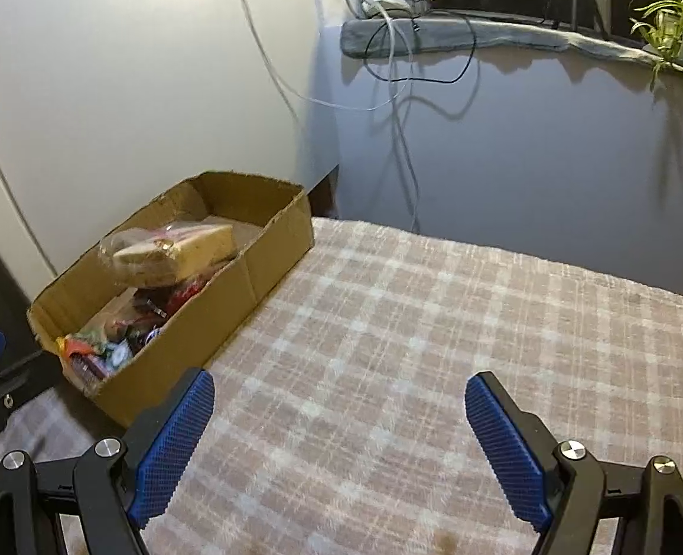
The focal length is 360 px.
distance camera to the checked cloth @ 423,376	9.4 in
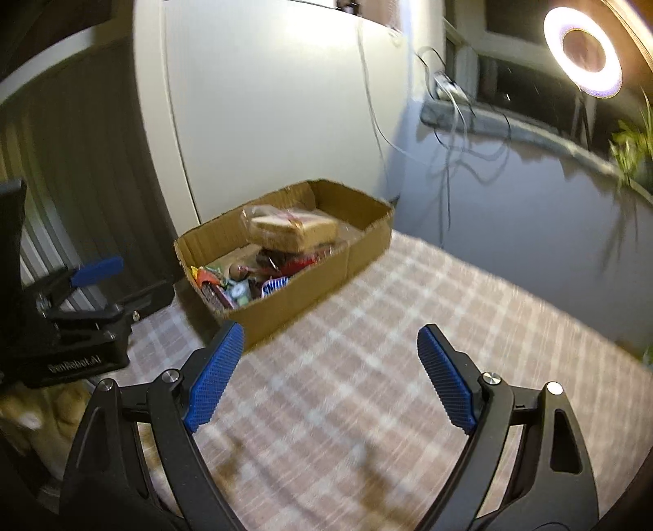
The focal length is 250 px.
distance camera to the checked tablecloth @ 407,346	9.2 in
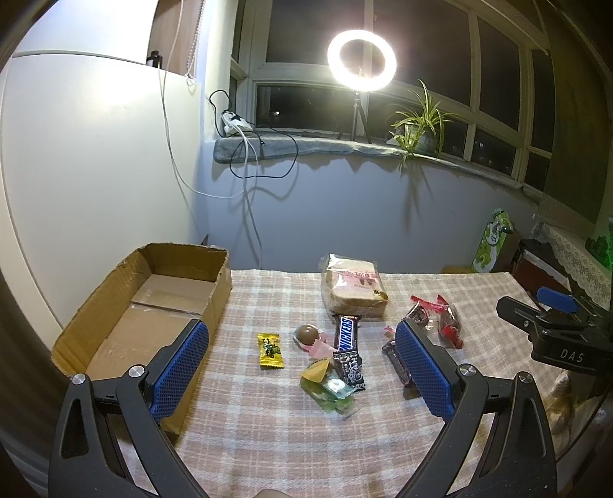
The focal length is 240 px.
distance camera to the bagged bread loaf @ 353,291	12.6 in
